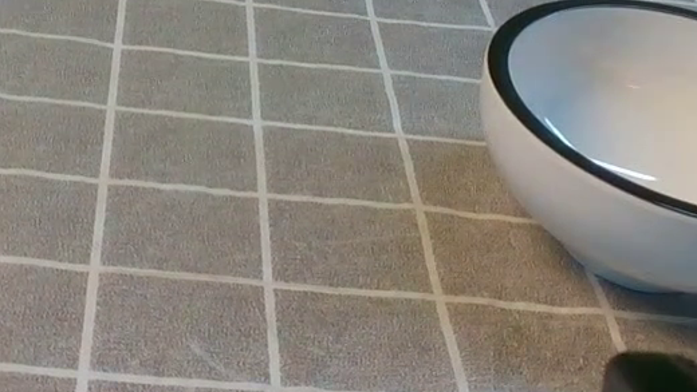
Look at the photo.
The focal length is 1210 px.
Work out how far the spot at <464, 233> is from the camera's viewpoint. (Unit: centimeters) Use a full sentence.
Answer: Judging by eye, the spot at <464, 233> is 36.4 centimeters from the camera.
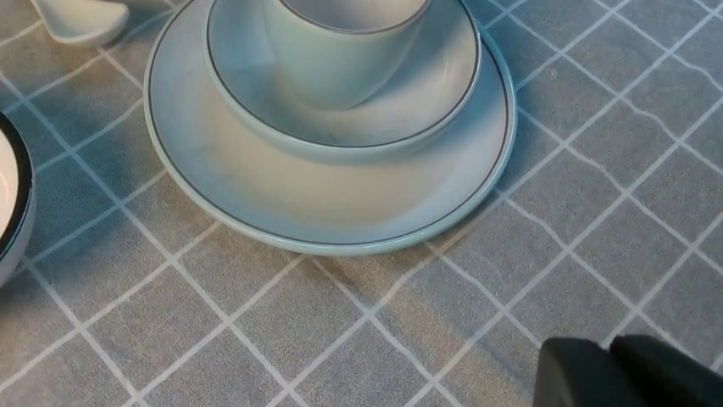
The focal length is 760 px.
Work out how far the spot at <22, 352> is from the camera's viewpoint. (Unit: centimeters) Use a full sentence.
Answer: Judging by eye, the spot at <22, 352> is 30.7 centimeters from the camera.
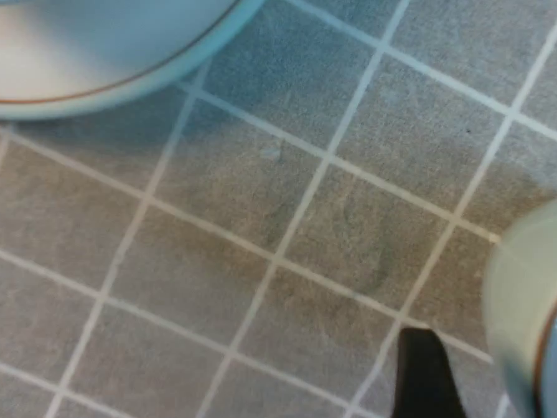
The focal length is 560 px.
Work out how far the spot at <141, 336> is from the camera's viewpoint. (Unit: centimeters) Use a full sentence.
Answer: Judging by eye, the spot at <141, 336> is 20.3 centimeters from the camera.
